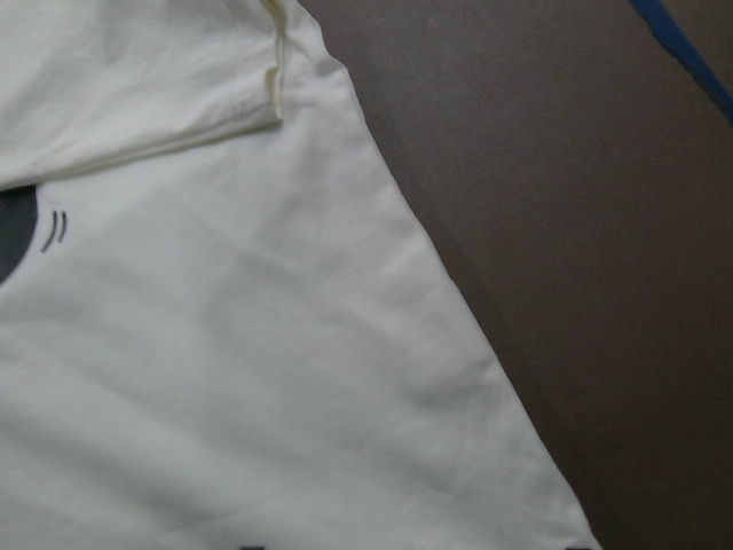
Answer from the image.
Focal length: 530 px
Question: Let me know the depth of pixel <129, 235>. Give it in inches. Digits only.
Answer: 9.5

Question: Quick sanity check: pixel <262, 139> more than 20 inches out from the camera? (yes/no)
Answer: no

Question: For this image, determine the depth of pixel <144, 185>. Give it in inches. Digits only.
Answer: 9.7

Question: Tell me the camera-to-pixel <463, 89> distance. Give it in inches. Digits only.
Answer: 9.0

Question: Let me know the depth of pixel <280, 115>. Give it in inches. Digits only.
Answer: 9.7

